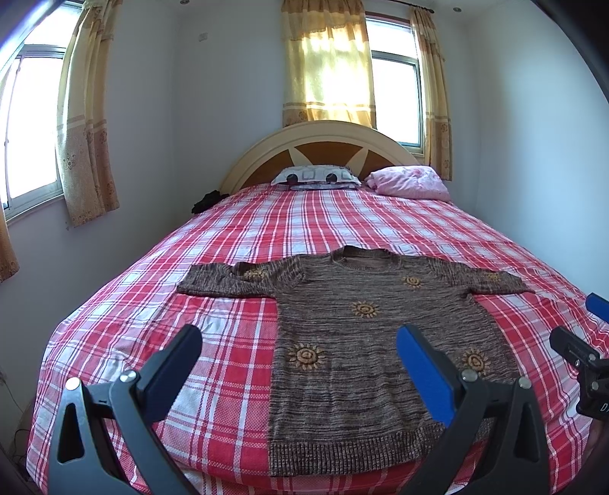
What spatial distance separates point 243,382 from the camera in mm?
285

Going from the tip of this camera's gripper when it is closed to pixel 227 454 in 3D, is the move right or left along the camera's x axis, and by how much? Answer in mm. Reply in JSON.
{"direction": "left", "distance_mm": 80}

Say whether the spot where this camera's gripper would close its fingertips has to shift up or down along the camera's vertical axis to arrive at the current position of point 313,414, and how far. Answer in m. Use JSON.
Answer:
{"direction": "down", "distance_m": 0.153}

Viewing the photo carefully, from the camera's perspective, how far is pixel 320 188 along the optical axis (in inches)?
62.16

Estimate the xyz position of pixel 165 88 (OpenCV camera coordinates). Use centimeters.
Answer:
(-121.2, -155.7, 143.3)

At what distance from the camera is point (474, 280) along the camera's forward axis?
451 millimetres

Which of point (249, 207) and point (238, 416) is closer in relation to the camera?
point (238, 416)

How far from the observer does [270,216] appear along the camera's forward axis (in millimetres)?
1042

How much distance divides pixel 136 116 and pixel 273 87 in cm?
114.9

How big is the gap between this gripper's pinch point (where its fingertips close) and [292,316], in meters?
0.288

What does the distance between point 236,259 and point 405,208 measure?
0.941 m

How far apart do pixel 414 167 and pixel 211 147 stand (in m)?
1.731

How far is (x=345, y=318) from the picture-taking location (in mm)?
398

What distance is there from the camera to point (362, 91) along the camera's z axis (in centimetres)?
153.3

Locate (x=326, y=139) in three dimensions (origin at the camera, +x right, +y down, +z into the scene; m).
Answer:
(0.238, -0.982, 1.718)

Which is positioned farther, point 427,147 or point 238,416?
point 427,147

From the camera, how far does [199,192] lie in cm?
199.3

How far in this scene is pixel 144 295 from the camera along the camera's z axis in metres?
0.470

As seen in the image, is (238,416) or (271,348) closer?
(238,416)

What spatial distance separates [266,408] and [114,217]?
1552 millimetres

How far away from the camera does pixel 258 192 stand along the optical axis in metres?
1.572

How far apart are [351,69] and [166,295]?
6.867 ft

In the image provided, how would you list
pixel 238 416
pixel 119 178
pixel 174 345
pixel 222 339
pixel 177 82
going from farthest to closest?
pixel 177 82 > pixel 119 178 > pixel 222 339 > pixel 238 416 > pixel 174 345

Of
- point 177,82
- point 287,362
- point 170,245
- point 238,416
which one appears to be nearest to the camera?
point 238,416

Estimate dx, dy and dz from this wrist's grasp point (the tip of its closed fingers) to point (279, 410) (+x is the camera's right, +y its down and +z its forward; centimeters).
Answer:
(-2.2, 15.0, 11.0)

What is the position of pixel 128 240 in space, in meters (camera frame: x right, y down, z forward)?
(-1.188, -0.134, 1.316)

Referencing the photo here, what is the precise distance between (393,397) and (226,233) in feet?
2.528
